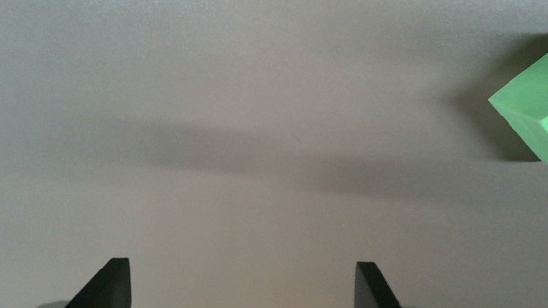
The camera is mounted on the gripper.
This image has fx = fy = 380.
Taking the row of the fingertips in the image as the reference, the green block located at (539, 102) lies above it.
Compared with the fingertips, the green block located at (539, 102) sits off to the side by 15.5 cm right.
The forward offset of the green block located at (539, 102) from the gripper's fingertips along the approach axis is 4.5 cm.
